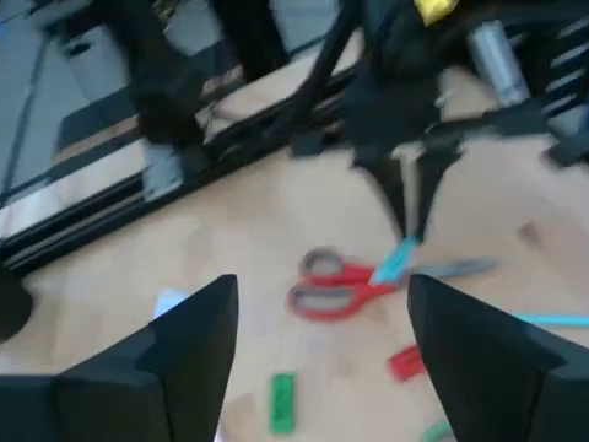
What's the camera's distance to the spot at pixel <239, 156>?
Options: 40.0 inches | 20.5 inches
20.5 inches
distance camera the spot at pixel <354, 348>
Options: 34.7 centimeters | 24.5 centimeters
34.7 centimeters
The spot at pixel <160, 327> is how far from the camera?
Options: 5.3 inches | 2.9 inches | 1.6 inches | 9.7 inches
2.9 inches
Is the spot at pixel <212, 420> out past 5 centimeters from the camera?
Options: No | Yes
Yes
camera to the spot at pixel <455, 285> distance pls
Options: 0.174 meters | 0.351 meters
0.351 meters
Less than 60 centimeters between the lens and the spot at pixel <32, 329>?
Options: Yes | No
Yes
